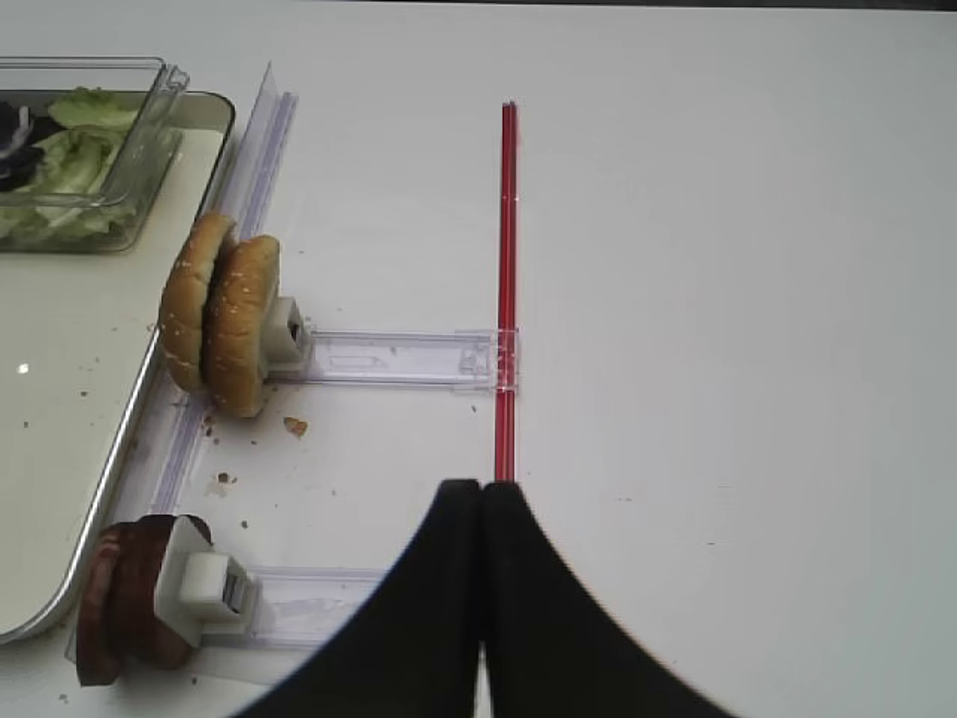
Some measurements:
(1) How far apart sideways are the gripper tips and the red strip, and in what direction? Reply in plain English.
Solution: 2.3 centimetres right.
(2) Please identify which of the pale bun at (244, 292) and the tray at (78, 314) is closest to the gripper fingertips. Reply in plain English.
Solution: The pale bun, it's closer.
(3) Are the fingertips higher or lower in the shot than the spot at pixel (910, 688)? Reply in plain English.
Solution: In the shot, the fingertips appear higher than the spot at pixel (910, 688).
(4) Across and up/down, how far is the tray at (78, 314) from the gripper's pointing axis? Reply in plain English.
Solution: To center the tray at (78, 314) on the tool axis, the gripper moves 22.3 centimetres left and 7.1 centimetres down.
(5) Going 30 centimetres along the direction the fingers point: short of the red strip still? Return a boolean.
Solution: True
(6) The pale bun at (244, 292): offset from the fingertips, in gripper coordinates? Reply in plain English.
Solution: It's 10.5 centimetres left, 3.5 centimetres down and 21.0 centimetres forward in the gripper's frame.
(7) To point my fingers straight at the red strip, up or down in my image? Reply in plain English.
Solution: Looks like up.
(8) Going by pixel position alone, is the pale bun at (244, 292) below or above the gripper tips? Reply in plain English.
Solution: In the picture, the pale bun at (244, 292) is above the gripper tips.
